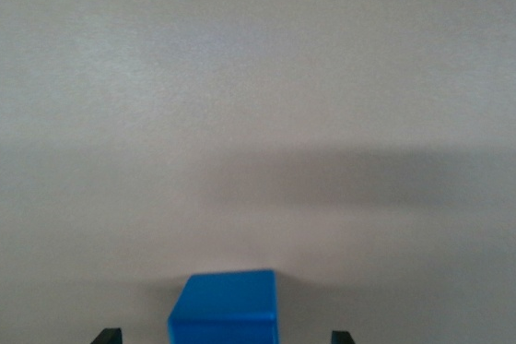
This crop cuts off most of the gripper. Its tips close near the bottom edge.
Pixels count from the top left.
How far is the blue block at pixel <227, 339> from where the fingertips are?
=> 0.004m
